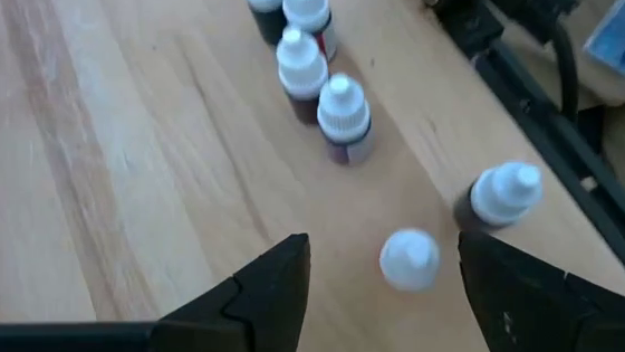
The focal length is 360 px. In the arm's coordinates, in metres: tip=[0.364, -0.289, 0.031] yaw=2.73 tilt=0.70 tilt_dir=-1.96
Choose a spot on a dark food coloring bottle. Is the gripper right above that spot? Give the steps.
Dark food coloring bottle: pixel (299, 57)
Going straight down, the gripper lands at: (377, 253)
Offset right in the picture ≈ -0.026 m
Offset up in the picture ≈ 0.056 m
Picture right, in the arm's axes = (cos(yaw), sin(yaw)) = (cos(2.73), sin(2.73)) = (-0.916, 0.400)
Picture up, in the arm's axes = (-sin(yaw), cos(yaw)) = (-0.400, -0.916)
Move = offset right * picture right + offset up * picture up = -0.026 * (-0.916, 0.400) + 0.056 * (-0.400, -0.916) = (0.001, -0.062) m
Target = tip + move = (0.364, -0.289) + (0.001, -0.062) = (0.365, -0.351) m
Length of the move = sqrt(0.001^2 + (-0.062)^2) = 0.062 m
Lined up (within 0.02 m)? 0.062 >= 0.02, so no
